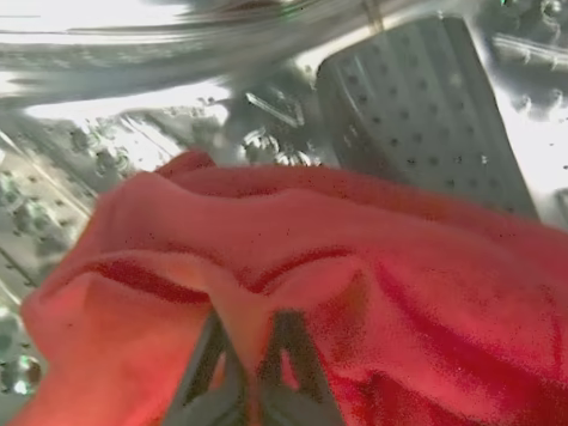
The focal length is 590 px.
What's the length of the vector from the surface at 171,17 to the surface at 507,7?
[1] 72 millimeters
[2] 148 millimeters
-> [2]
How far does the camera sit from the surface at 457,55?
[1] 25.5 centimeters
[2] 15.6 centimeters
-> [1]
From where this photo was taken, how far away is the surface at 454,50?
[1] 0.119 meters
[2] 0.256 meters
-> [2]
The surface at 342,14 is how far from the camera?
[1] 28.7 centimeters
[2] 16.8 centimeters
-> [1]
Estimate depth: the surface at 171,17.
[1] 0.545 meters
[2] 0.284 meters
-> [2]
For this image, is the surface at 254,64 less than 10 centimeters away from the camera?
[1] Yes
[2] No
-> [2]
